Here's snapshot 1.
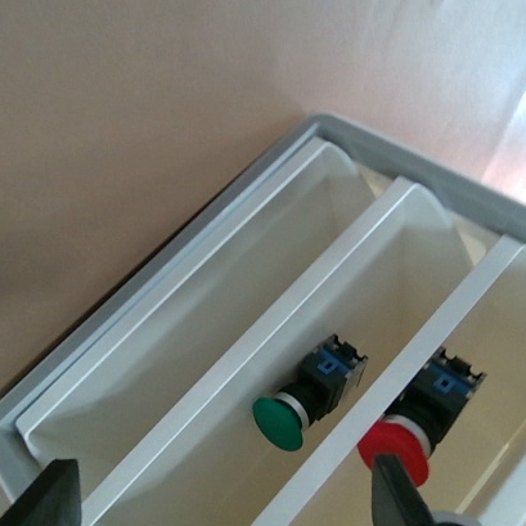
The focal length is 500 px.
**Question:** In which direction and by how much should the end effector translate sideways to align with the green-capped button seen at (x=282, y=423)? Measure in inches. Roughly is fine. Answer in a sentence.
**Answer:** The left-right offset of the green-capped button seen at (x=282, y=423) with respect to the end effector is 1 inch right.

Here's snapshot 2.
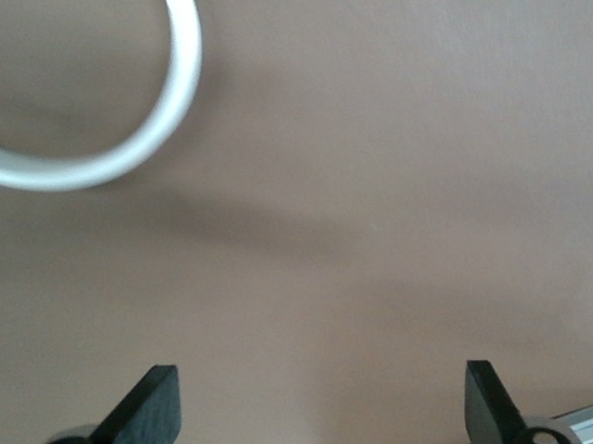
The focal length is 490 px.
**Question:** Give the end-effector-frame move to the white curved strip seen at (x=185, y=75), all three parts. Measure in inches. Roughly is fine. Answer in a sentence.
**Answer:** The three-part move needed to put the fingertips on the white curved strip seen at (x=185, y=75) is 3 inches left, 4 inches up and 4 inches forward.

